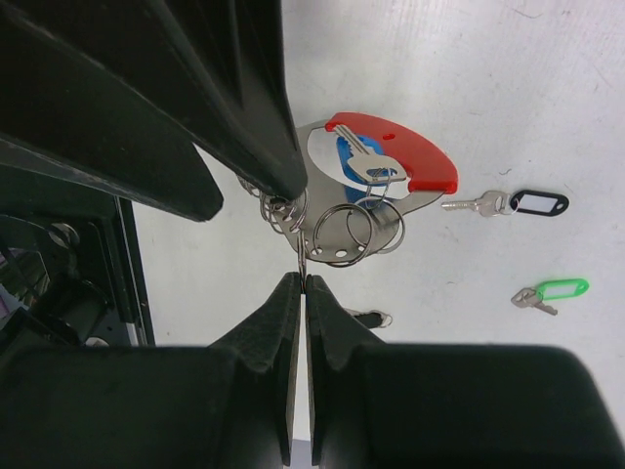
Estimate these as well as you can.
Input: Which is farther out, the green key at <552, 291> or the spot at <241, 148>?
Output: The green key at <552, 291>.
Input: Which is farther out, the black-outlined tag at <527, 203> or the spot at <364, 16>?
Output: The black-outlined tag at <527, 203>.
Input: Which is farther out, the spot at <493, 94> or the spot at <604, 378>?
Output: The spot at <604, 378>.
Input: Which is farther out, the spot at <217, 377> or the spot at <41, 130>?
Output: The spot at <41, 130>.
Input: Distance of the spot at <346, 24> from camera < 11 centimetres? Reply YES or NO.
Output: NO
